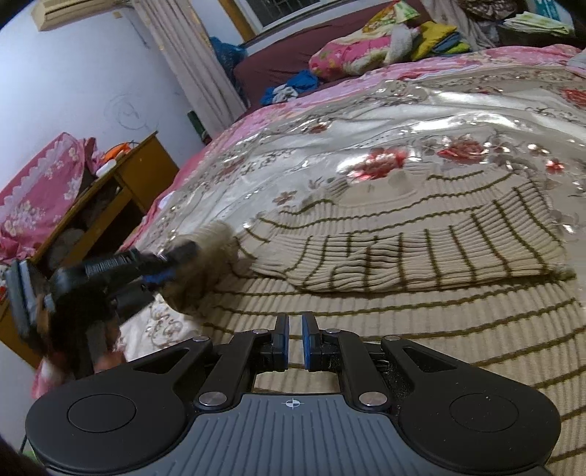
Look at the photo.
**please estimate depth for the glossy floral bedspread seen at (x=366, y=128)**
50.2 cm

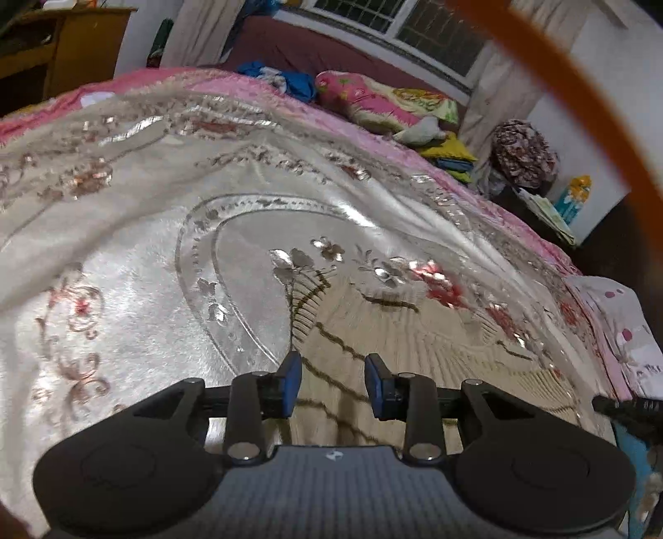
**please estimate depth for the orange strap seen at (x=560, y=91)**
143.7 cm

